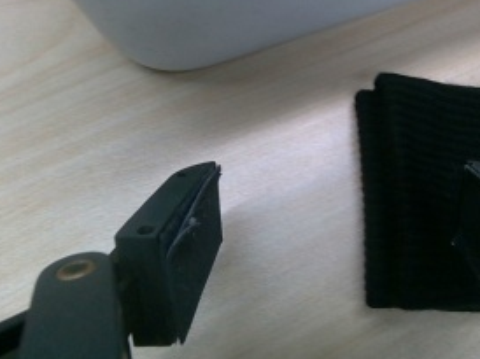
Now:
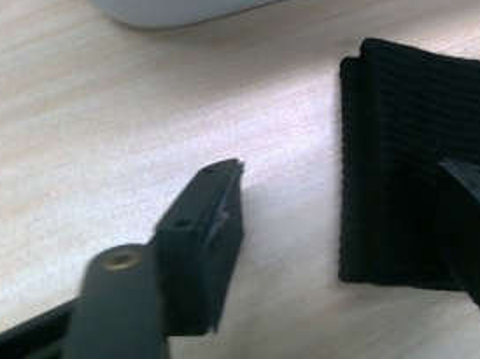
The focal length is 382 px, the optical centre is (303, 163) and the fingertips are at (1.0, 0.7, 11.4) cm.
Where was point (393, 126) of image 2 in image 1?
[410, 155]
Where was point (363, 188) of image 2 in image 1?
[385, 215]
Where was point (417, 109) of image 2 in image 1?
[431, 137]
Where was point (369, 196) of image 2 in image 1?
[390, 222]
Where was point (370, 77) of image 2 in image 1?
[385, 109]
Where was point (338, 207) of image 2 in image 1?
[361, 234]
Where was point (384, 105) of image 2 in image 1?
[400, 135]
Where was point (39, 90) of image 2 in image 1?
[72, 134]
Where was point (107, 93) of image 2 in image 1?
[136, 134]
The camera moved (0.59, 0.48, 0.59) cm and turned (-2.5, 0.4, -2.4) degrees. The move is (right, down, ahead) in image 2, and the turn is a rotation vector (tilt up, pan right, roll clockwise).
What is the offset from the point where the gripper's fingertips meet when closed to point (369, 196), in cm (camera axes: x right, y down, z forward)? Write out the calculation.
In image 1: (390, 222)
Lens distortion: small
Corrected for the turn = (390, 222) rotated by (2.5, -0.4, 2.4) degrees = (385, 208)
Shift in x = 385 - 369 = 16 px
Pixels from centre = 385 - 303 = 82 px
Depth = (focal length * move right - pixels from centre * move ahead) / shift = (382 * 0.59 - 82 * 0.59) / 16 = (225.38 - 48.38) / 16 = 177 / 16 = 11.1 cm
Right of the camera = (x - centre x) * depth / focal length = (369 - 303) * 11.1 / 382 = 1.9 cm
Down from the camera = (y - centre y) * depth / focal length = (196 - 163) * 11.1 / 382 = 1.0 cm
Offset = (right, down, depth) - fingertips = (1.9, 1.0, 11.1) - (1.0, 0.7, 11.4) = (0.9, 0.3, -0.3) cm
Between the fingers? yes
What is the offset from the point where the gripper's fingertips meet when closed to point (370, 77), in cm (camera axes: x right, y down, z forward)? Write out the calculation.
In image 1: (385, 109)
Lens distortion: small
Corrected for the turn = (385, 109) rotated by (2.5, -0.4, 2.4) degrees = (385, 95)
Shift in y = 95 - 77 = 18 px
Pixels from centre = 95 - 163 = -68 px
Depth = (focal length * move down - pixels from centre * move ahead) / shift = (382 * 0.48 - (-68) * 0.59) / 18 = (183.36 - (-40.12)) / 18 = 223.48 / 18 = 12.4 cm
Right of the camera = (x - centre x) * depth / focal length = (370 - 303) * 12.4 / 382 = 2.2 cm
Down from the camera = (y - centre y) * depth / focal length = (77 - 163) * 12.4 / 382 = -2.8 cm
Offset = (right, down, depth) - fingertips = (2.2, -2.8, 12.4) - (1.0, 0.7, 11.4) = (1.2, -3.5, 1.0) cm
Between the fingers? no
